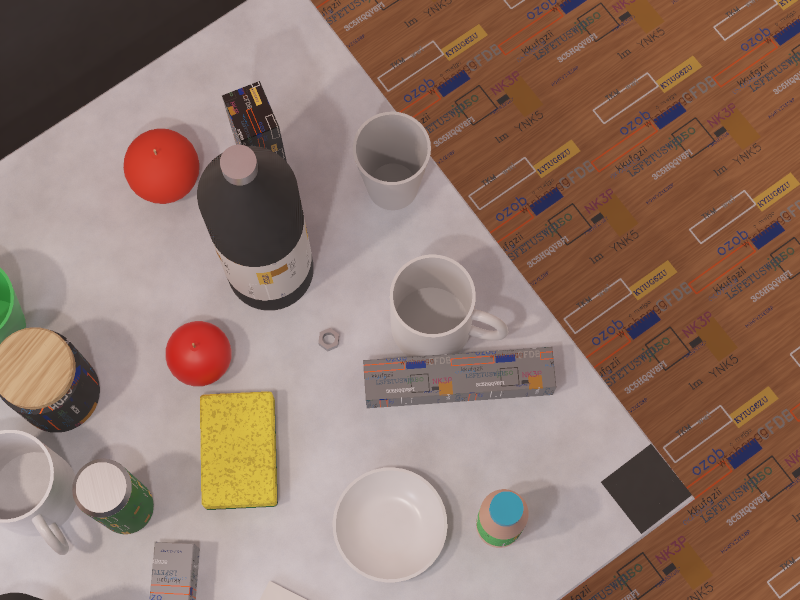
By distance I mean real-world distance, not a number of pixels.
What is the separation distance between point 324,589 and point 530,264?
2.946ft

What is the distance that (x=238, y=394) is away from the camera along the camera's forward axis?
1.513 m

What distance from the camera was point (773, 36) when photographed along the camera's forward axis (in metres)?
2.378

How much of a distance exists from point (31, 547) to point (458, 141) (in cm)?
105.6

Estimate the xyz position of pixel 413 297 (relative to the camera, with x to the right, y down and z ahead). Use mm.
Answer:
(14, -3, 1564)

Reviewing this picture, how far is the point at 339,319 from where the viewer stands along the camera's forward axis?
1.562 meters

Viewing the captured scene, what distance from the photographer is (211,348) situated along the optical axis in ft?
4.912

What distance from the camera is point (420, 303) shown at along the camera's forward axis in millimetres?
1562

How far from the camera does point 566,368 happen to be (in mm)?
1548

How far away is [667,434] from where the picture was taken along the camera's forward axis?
7.277 ft

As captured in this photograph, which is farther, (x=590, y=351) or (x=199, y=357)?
(x=590, y=351)

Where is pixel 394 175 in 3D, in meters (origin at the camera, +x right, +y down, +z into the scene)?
(-0.006, -0.128, 1.598)

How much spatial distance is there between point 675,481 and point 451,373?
24.2cm

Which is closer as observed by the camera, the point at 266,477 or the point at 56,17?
the point at 266,477

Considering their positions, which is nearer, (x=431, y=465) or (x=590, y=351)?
(x=431, y=465)

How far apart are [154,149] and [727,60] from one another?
3.743 ft

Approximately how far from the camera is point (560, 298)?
7.451ft
